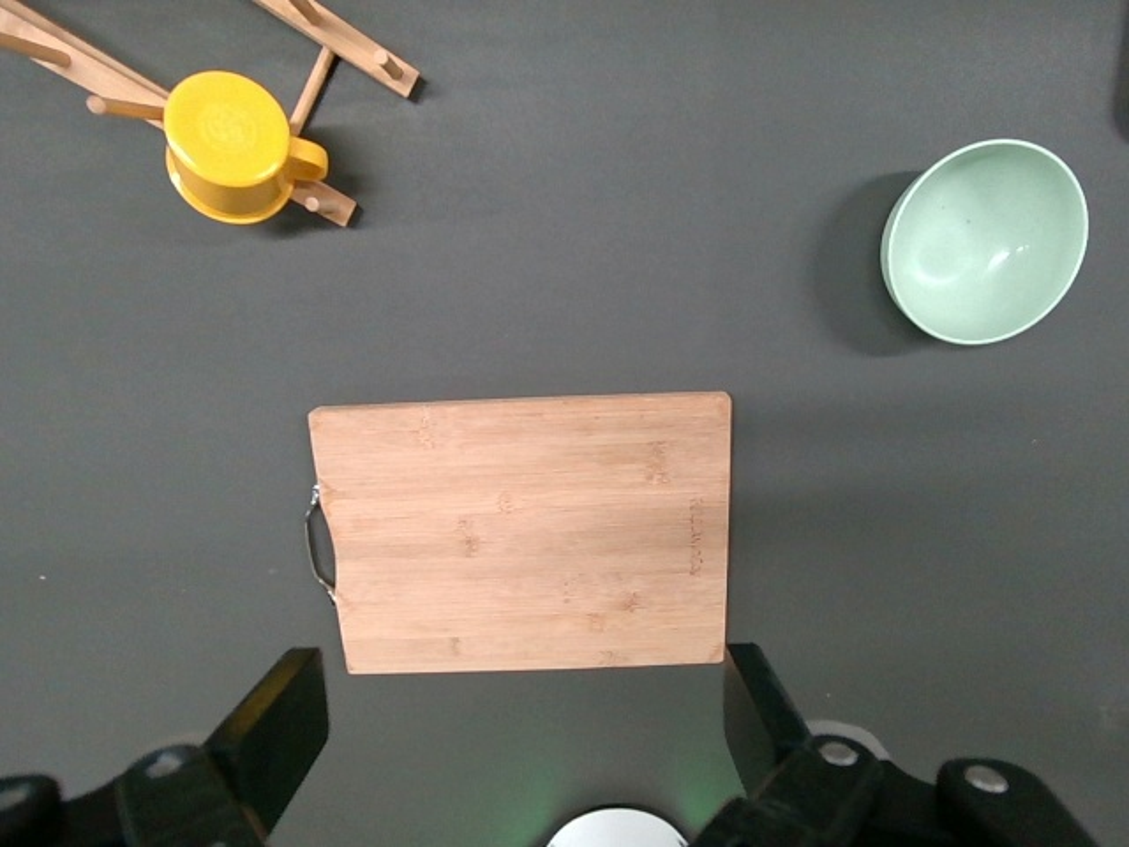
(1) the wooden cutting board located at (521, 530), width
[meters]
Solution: 0.327 meters
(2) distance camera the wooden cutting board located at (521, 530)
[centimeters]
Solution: 56.1 centimeters
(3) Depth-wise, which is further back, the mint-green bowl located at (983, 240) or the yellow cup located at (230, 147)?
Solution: the mint-green bowl
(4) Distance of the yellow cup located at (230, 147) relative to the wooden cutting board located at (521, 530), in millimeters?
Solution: 337 millimeters
